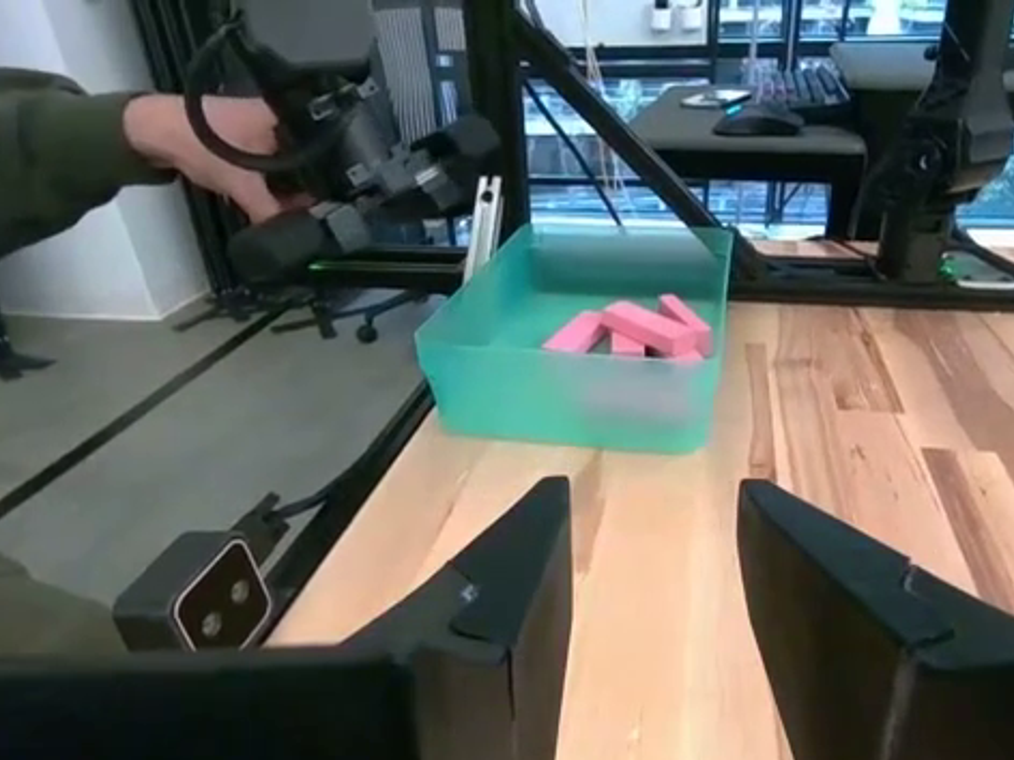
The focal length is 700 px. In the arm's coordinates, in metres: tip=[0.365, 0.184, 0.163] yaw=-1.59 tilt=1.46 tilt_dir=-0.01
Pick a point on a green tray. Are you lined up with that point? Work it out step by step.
Green tray: pixel (583, 333)
Going straight down, the gripper lands: below the picture
Offset right in the picture ~ -0.036 m
Offset up in the picture ~ 0.406 m
Picture right, in the arm's axes = (cos(yaw), sin(yaw)) = (cos(-1.59), sin(-1.59)) = (-0.019, -1.000)
Picture up, in the arm's axes = (-sin(yaw), cos(yaw)) = (1.000, -0.019)
Move = offset right * picture right + offset up * picture up = -0.036 * (-0.019, -1.000) + 0.406 * (1.000, -0.019) = (0.407, 0.028) m
Target = tip + move = (0.365, 0.184) + (0.407, 0.028) = (0.772, 0.212) m
Distance to move = sqrt(0.407**2 + 0.028**2) = 0.408 m
Lined up (within 0.02 m)? 0.408 >= 0.02, so no
